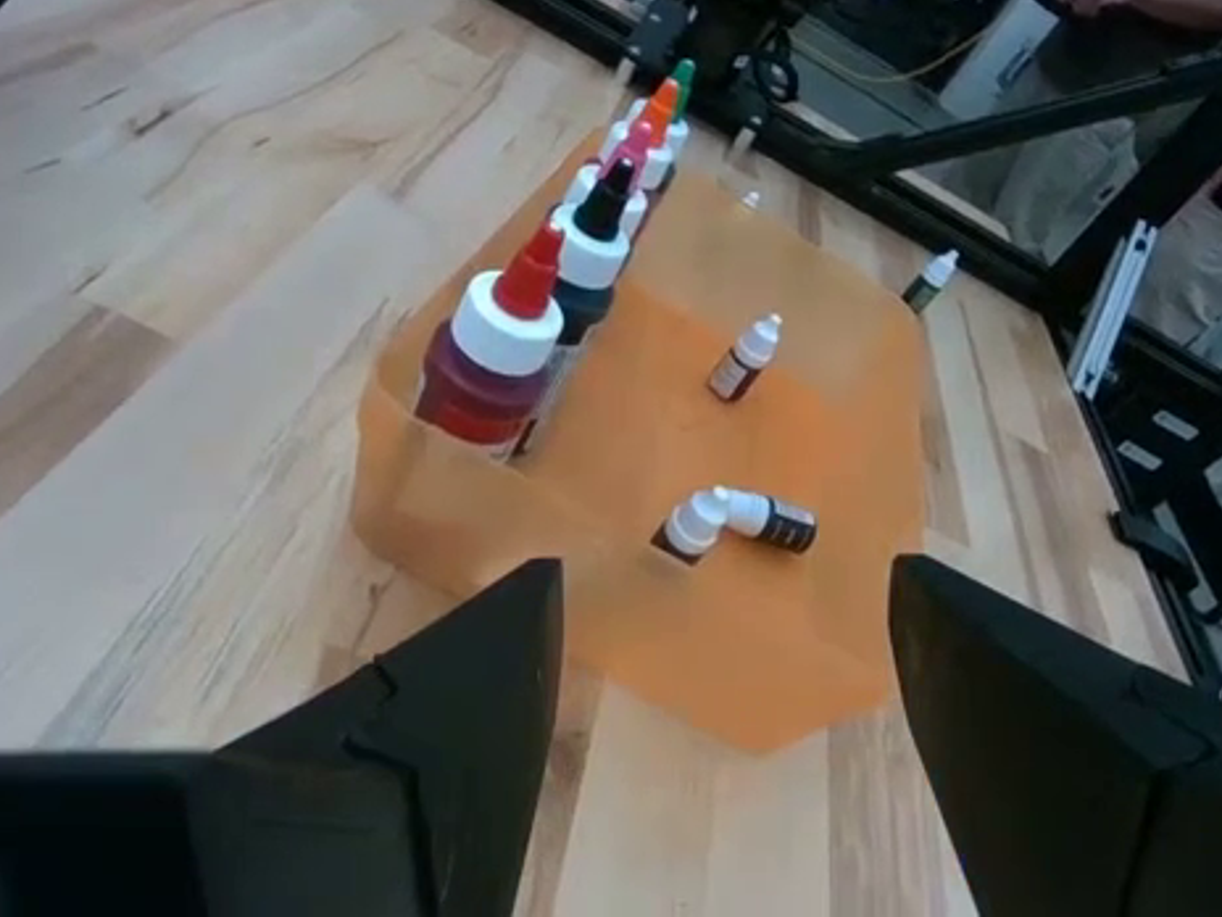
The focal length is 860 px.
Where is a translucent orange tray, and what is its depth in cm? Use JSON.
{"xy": [741, 639], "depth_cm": 24.9}
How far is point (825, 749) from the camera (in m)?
0.306
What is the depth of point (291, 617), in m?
0.245
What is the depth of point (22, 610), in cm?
21.2
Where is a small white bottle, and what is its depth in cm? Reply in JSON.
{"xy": [741, 364], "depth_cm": 41.2}
